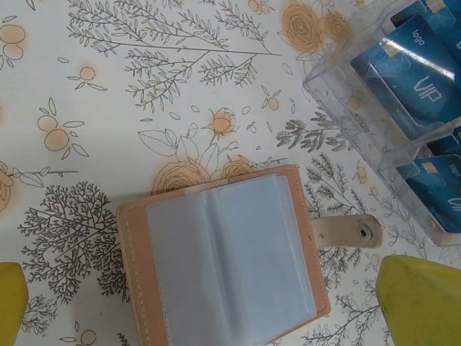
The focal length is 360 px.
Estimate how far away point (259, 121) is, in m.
0.251
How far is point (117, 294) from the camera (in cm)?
18.8
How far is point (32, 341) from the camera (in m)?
0.167
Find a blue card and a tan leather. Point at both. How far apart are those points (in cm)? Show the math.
Blue card: pixel (441, 178), depth ≈ 28.9 cm
Tan leather: pixel (352, 231), depth ≈ 22.8 cm
Offset in the image plane ≈ 10.5 cm
Depth offset = 28.9 - 22.8 = 6.1 cm
Total distance = sqrt(offset in the image plane^2 + depth offset^2) = sqrt(10.5^2 + 6.1^2) = 12.1 cm
